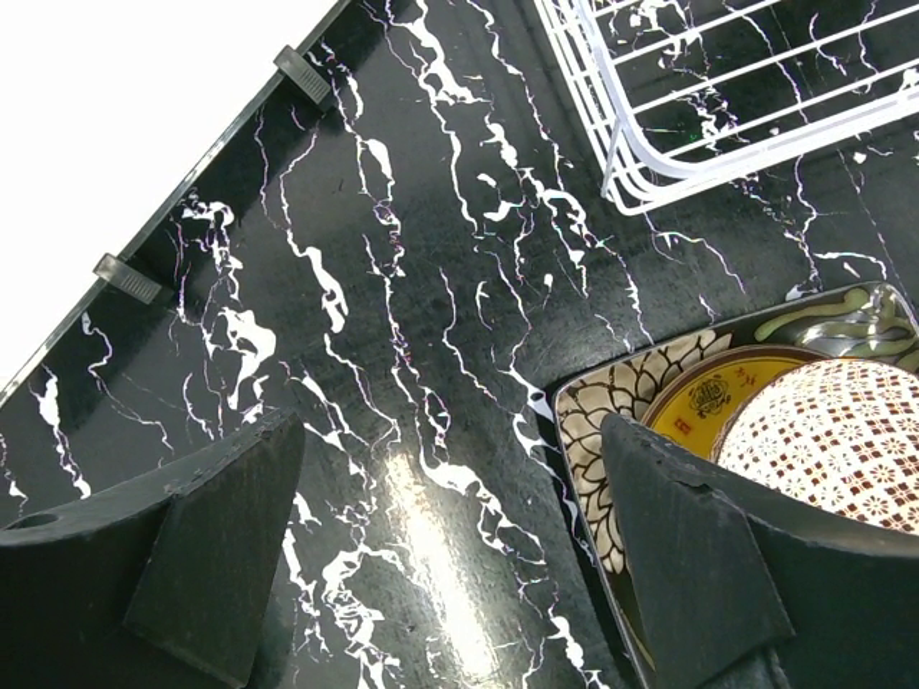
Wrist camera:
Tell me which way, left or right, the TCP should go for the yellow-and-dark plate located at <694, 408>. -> right
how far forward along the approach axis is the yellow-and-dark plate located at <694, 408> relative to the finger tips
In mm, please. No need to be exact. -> approximately 83mm
